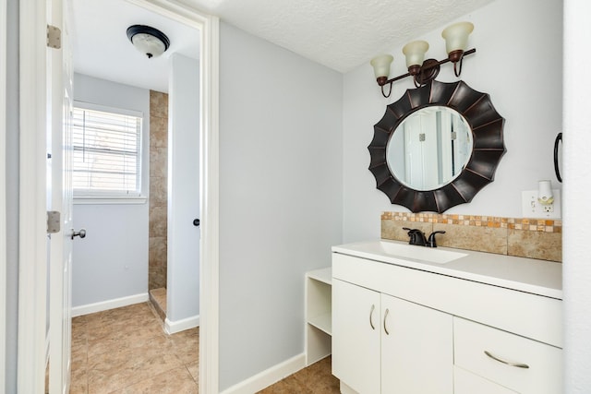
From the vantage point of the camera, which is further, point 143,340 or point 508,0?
point 143,340

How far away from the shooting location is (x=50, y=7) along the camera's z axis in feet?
3.51

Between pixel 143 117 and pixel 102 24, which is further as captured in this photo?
pixel 143 117

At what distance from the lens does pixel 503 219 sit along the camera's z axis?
1.43 m

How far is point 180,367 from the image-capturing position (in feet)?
6.22

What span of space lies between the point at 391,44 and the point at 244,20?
974 millimetres

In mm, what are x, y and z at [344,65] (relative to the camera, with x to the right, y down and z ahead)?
(378, -1010, 2119)

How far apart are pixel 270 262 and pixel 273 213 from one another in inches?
12.7

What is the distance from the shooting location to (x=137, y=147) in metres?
3.03

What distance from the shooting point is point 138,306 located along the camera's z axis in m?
2.90

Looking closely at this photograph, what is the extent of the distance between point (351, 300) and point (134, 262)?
2.50 meters

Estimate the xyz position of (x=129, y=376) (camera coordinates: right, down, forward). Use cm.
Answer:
(-108, 116, 180)

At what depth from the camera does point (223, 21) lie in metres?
1.61

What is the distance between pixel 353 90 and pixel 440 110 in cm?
74

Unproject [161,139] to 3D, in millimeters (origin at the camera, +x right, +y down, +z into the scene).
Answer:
(-1541, -657, 3180)

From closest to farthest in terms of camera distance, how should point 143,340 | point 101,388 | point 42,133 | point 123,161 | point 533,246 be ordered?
point 42,133, point 533,246, point 101,388, point 143,340, point 123,161

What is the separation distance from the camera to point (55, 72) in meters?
1.12

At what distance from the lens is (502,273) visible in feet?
3.47

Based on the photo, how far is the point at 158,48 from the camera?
213 centimetres

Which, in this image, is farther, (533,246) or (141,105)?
(141,105)

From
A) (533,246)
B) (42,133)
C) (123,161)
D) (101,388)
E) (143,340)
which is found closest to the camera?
(42,133)

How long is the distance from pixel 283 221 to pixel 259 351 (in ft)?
2.72

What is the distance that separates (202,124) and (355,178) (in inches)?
46.9
